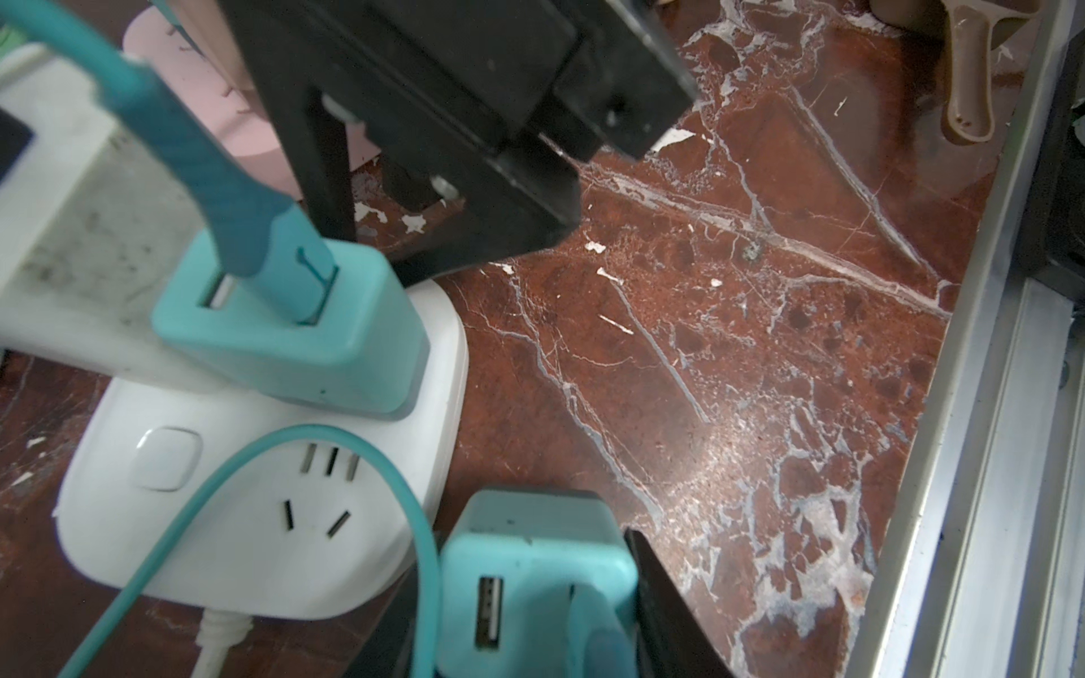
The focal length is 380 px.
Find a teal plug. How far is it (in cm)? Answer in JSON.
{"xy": [537, 559], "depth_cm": 7.4}
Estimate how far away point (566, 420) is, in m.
0.146
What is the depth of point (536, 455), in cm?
14.2
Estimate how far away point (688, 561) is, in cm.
13.3
